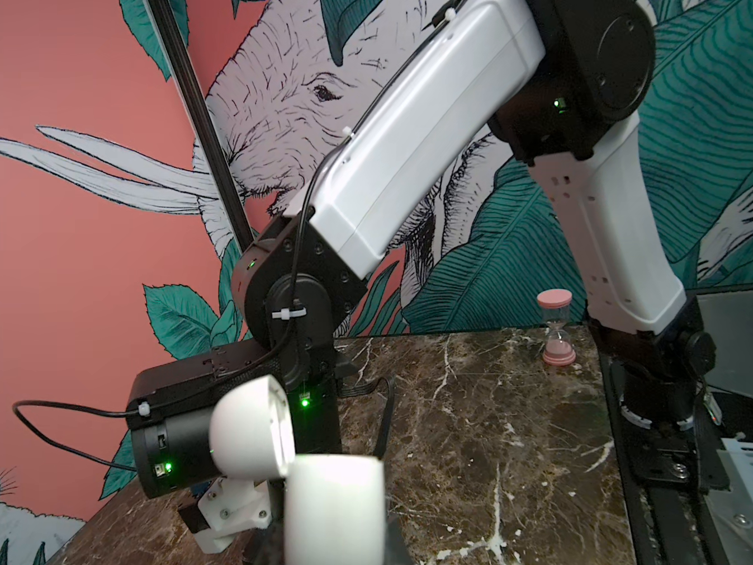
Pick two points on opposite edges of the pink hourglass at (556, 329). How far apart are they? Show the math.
True size ~ 11.1 cm
Edges: (554, 288), (558, 365)
Size in the image = sqrt((558 - 554)**2 + (365 - 288)**2) = 77 px
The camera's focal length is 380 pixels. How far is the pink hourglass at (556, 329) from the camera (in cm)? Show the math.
Distance = focal length * true size / size in the image = 380 * 11.1 / 77 = 54.8 cm
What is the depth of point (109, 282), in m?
0.705
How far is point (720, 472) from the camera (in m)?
0.358
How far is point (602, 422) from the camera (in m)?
0.459
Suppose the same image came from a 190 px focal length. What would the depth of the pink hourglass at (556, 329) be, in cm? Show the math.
Distance = focal length * true size / size in the image = 190 * 11.1 / 77 = 27.4 cm
